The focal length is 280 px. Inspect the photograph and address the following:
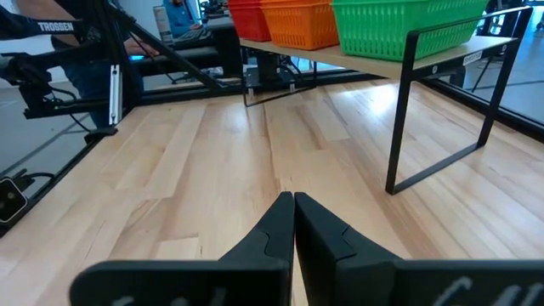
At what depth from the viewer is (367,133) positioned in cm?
46.2

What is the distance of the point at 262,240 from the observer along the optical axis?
0.066 metres

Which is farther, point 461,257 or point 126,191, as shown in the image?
point 126,191

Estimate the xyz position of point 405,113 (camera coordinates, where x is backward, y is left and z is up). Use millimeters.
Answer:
(-271, -132, 41)

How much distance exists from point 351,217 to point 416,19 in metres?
0.202

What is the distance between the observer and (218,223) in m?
0.308

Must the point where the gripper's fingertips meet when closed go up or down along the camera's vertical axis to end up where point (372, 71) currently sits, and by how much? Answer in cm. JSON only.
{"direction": "up", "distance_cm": 10.6}

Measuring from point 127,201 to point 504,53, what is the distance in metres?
0.500

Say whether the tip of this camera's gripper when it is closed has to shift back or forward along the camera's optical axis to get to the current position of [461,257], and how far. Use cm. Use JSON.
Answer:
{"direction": "forward", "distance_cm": 13.3}

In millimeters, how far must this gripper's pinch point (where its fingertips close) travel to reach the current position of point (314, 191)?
237

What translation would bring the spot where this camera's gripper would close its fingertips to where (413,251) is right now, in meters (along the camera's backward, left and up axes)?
(-0.142, -0.120, -0.070)

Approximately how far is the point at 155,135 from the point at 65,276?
319 mm

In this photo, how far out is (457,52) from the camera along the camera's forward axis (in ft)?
0.946

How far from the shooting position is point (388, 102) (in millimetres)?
575

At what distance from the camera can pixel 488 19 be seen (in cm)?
29.4

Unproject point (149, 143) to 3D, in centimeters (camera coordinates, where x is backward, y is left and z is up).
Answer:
(-51.0, 22.8, 2.2)

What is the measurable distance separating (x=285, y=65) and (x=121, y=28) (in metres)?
0.397

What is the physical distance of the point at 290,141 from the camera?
0.463 meters

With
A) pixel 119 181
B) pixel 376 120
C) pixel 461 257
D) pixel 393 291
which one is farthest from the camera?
pixel 376 120

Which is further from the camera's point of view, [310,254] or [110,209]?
[110,209]

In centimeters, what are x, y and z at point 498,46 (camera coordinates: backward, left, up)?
(-30.9, -25.7, 12.3)

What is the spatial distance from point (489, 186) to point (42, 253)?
508mm

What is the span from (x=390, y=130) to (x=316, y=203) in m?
0.422

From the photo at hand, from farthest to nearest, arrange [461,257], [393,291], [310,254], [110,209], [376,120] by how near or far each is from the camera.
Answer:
1. [376,120]
2. [110,209]
3. [461,257]
4. [310,254]
5. [393,291]

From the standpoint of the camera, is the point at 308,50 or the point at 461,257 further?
the point at 308,50

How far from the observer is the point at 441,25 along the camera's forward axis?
0.253 meters

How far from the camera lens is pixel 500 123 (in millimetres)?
453
